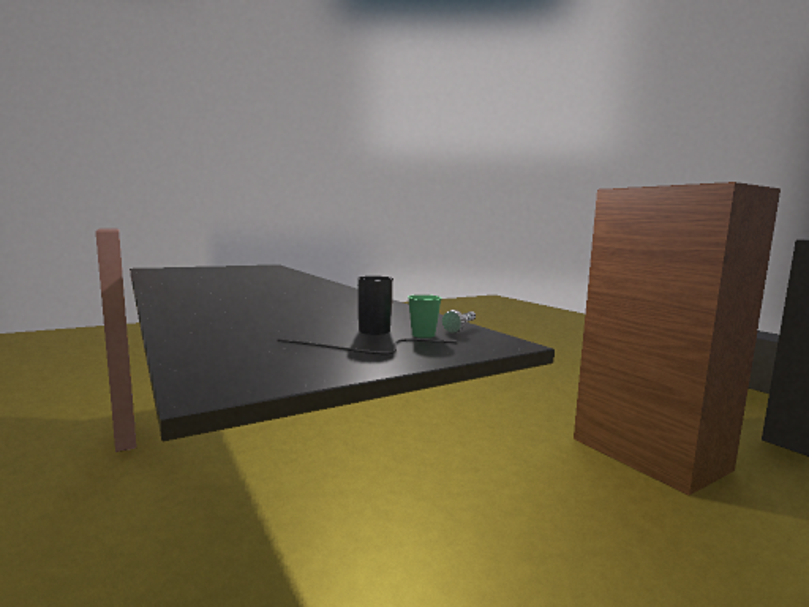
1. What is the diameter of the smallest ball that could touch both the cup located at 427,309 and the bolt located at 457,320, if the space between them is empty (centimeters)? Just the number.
2.6
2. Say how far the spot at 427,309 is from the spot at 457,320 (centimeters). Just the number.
8.6
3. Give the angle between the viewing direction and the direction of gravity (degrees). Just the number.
80
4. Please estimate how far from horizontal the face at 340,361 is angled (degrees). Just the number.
0
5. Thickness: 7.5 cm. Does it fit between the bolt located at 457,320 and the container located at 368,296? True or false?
true
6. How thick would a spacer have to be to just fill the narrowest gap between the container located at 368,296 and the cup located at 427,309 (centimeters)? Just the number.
3.4
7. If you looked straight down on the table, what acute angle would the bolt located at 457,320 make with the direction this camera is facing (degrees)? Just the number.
36
